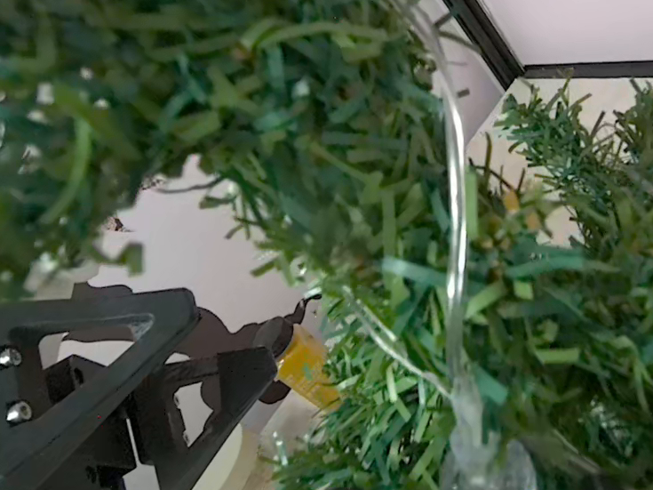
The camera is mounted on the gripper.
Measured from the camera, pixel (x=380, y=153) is 92 mm away.
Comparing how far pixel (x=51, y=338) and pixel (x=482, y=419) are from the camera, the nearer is pixel (x=482, y=419).
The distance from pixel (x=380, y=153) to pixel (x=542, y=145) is 125 mm.
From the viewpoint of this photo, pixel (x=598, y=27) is 659 mm away.
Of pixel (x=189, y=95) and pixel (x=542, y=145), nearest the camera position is pixel (x=189, y=95).
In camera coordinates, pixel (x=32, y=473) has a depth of 248 mm.
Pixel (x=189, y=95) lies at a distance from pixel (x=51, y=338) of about 227 mm.
